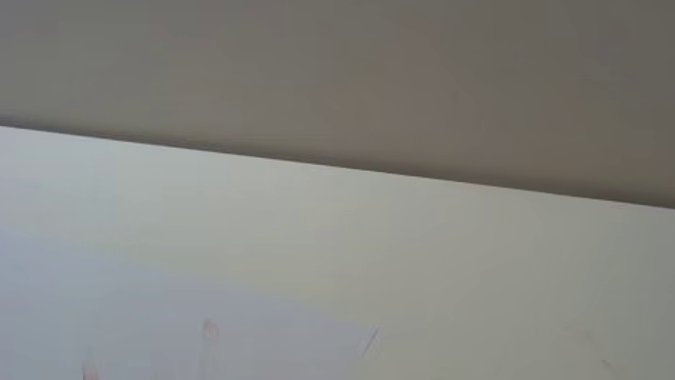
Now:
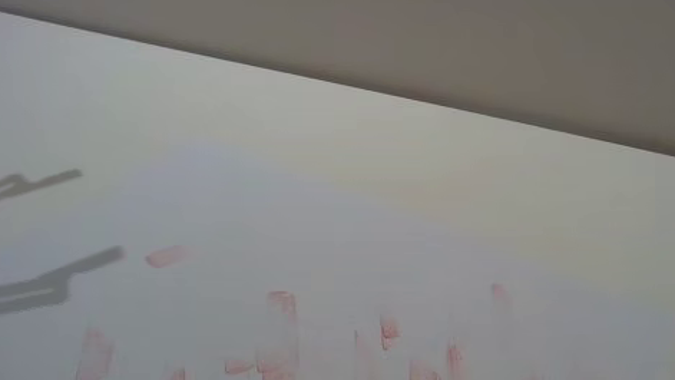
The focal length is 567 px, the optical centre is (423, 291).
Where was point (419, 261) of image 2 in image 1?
[132, 310]
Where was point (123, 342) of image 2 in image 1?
out of view
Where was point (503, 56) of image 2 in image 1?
[238, 101]
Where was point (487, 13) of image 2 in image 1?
[212, 63]
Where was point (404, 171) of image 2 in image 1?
[136, 221]
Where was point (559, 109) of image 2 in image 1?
[300, 146]
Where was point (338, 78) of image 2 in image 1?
[92, 133]
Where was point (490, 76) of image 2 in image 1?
[232, 121]
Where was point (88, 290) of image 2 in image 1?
out of view
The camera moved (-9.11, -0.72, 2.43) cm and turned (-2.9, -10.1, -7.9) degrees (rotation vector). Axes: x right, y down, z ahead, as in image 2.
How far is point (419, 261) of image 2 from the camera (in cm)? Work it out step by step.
Match in image 1: (132, 310)
Lens distortion: small
Corrected for the turn = (132, 310) rotated by (2.9, 10.1, 7.9) degrees = (250, 250)
Disparity in x = 250 − 419 = -169 px
Pixels from centre = 250 − 423 = -173 px
Depth = (focal length × move right − pixels from centre × move ahead) / disparity = (567 × (-9.11) − (-173) × 2.43) / (-169) = (-5165.37 − (-420.39)) / (-169) = -4744.98 / (-169) = 28.1 cm
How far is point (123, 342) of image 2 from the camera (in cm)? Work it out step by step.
Match in image 1: out of view, so can't triangulate
Depth by eye ≈ 24.5 cm
